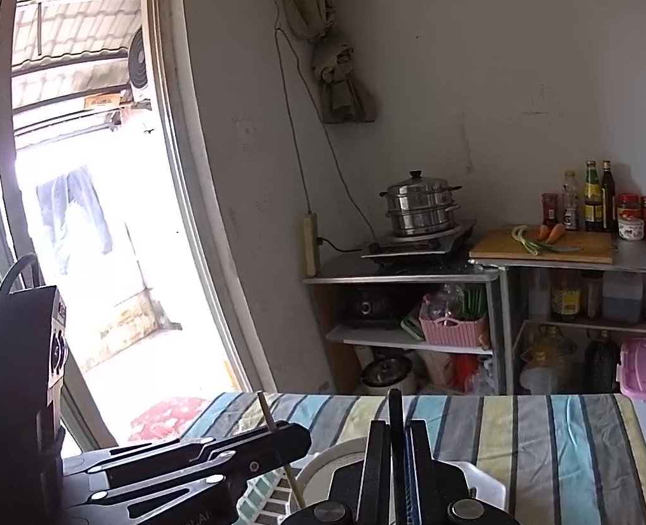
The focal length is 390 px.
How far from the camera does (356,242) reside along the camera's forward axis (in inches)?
69.30

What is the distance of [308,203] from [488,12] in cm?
107.0

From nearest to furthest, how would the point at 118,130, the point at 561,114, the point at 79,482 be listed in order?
1. the point at 79,482
2. the point at 561,114
3. the point at 118,130

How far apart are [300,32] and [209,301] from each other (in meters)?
1.142

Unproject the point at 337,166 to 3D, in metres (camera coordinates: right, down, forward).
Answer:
(0.050, -0.418, 1.674)

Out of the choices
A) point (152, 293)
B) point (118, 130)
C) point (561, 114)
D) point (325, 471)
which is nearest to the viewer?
point (325, 471)

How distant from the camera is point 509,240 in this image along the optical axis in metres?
1.183

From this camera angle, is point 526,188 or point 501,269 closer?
point 501,269

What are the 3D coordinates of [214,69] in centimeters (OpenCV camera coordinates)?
(-39.2, -66.9, 120.0)

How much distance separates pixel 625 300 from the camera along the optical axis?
1.078 m

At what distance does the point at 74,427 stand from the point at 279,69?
1.413m

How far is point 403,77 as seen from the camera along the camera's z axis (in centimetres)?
151.8

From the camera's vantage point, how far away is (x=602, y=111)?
3.561ft

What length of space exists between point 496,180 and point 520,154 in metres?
0.148

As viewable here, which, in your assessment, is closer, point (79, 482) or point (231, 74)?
point (79, 482)

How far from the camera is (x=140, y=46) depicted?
1956 millimetres

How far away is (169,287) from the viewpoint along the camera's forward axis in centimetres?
315.4

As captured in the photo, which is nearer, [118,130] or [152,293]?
[118,130]

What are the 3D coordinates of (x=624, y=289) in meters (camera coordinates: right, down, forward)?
(1.042, 0.051, 1.075)

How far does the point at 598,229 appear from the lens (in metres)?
1.154

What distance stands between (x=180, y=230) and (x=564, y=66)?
150.7cm

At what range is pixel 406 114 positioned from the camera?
61.59 inches

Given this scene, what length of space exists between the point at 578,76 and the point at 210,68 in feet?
4.207
